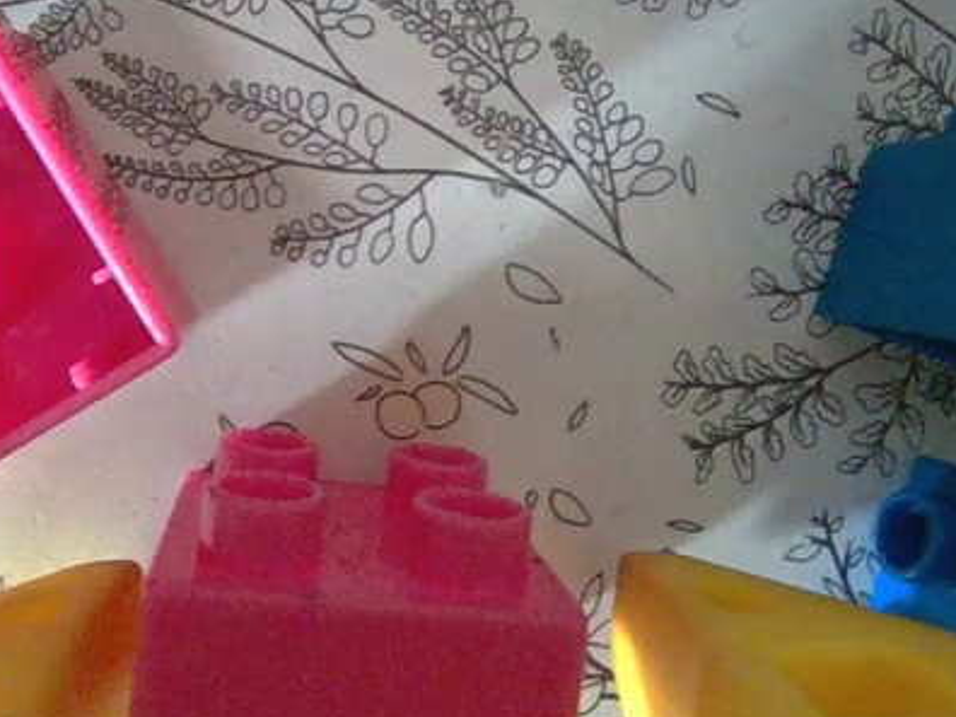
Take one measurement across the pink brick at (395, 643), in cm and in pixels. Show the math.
Actual size ≈ 3.1 cm
Edges: (143, 623), (583, 659)
Size in the image = √((583 - 143)² + (659 - 623)²) = 441 px
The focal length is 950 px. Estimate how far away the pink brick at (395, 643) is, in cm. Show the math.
Distance from the camera = focal length · actual size / size in the image = 950 · 3.1 / 441 = 6.7 cm
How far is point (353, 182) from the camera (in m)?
0.095
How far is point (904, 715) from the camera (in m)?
0.070
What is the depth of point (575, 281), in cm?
9.7
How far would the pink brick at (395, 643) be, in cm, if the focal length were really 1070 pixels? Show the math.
Distance from the camera = focal length · actual size / size in the image = 1070 · 3.1 / 441 = 7.5 cm
